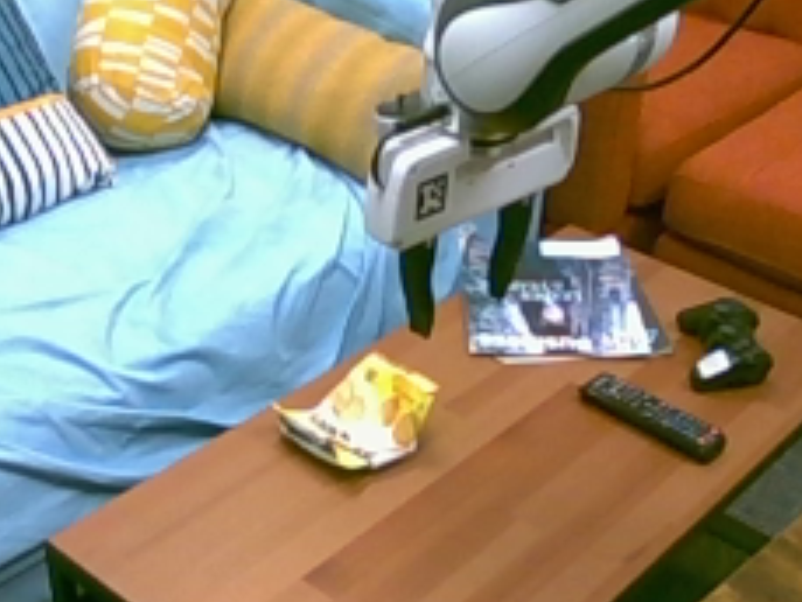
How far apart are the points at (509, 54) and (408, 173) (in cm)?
16.8
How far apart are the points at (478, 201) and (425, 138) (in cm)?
7.7
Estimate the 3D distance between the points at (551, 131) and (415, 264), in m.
0.151
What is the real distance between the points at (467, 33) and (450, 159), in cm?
17.0
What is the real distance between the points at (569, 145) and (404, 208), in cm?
17.7
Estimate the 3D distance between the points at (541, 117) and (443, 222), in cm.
19.1
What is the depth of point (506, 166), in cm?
105.6
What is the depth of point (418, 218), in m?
1.014
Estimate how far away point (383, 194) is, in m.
0.997
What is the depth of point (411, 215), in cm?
100.7
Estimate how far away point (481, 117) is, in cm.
86.6
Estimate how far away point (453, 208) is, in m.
1.036
